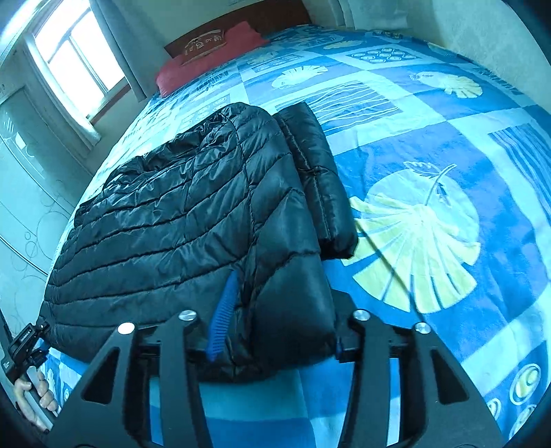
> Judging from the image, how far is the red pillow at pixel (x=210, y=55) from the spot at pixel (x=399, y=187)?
145.1 centimetres.
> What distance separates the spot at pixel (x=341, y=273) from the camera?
14.7 centimetres.
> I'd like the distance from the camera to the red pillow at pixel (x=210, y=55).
101.1 centimetres.
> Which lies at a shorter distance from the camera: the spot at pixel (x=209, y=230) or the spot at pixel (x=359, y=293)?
The spot at pixel (x=359, y=293).
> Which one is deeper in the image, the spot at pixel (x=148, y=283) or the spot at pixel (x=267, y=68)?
The spot at pixel (x=267, y=68).
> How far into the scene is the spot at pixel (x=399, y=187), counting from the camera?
16.3 centimetres.
